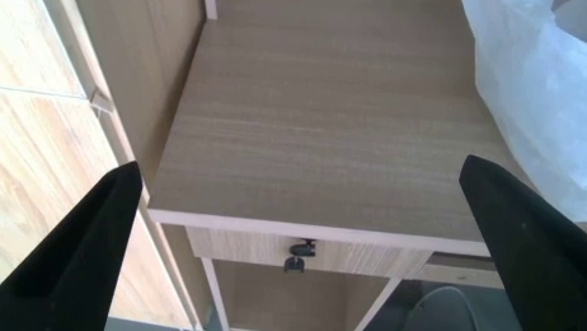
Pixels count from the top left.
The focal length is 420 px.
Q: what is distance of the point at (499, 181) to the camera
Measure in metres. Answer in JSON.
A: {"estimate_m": 0.121}
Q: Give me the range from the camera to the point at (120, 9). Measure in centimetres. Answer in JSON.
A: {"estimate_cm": 37.9}
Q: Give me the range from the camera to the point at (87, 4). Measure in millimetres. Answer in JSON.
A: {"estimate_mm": 323}
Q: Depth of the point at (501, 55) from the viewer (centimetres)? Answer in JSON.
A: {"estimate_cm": 43.0}
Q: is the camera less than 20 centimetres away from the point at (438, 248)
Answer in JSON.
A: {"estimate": false}
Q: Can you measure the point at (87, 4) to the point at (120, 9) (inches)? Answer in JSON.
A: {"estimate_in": 2.3}
